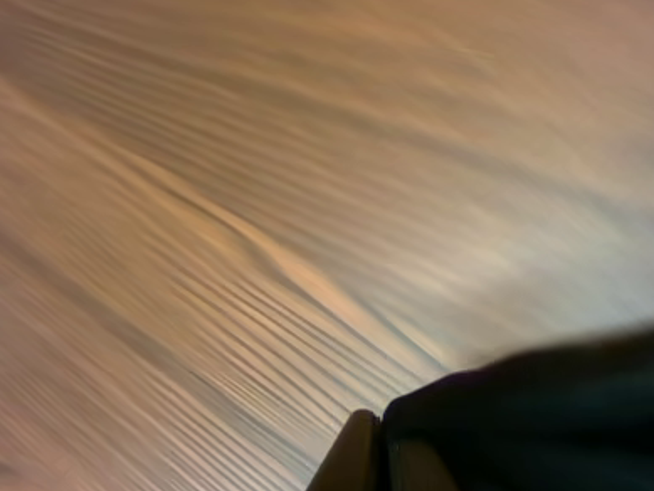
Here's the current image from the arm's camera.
* **which nearer pixel (89,195) or pixel (258,446):** Pixel (258,446)
* **range to pixel (355,258):** 25.7cm
* **camera depth of pixel (155,348):** 27.8cm
* **range to pixel (66,448):** 28.2cm
